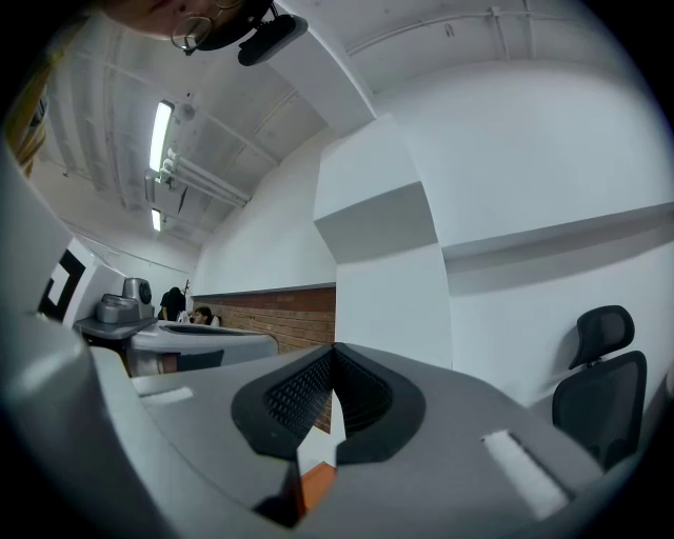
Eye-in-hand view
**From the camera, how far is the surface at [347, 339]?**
55.9 cm

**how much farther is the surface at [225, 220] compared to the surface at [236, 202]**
66.9 cm

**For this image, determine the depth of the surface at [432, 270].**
45.2 cm

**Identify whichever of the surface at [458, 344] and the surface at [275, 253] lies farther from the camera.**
the surface at [275, 253]

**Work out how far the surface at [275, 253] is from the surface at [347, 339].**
86.5 cm

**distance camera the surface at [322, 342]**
84.7 cm

